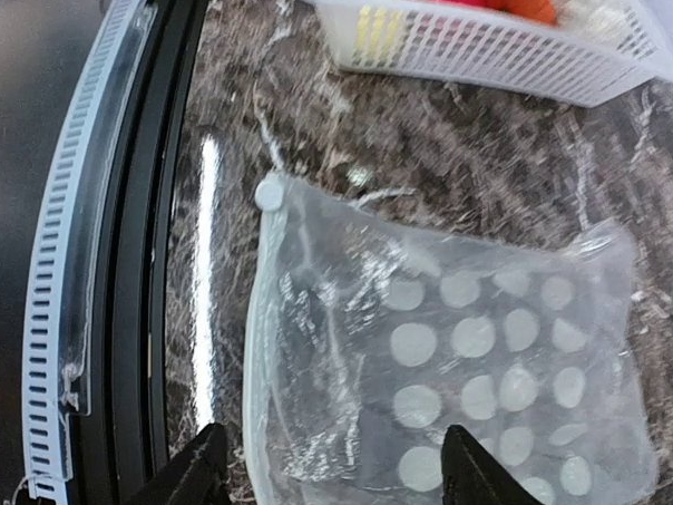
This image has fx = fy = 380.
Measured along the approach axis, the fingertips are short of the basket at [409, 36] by 21.8 cm.
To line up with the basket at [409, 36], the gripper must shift right.
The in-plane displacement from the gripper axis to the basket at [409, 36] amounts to 5.2 cm right and 12.2 cm up.
